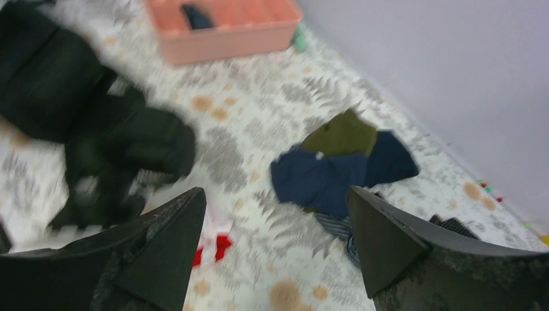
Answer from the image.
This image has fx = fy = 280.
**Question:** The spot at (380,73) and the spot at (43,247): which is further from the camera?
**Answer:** The spot at (380,73)

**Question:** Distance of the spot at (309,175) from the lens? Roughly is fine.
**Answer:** 45cm

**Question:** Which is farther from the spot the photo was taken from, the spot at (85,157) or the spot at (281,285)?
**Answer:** The spot at (281,285)

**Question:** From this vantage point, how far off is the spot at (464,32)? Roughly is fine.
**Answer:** 48cm

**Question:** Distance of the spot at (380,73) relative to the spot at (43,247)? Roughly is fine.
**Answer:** 69cm

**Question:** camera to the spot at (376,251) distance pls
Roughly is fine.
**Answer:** 11cm

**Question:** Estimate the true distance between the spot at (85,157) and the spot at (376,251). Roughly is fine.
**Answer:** 25cm

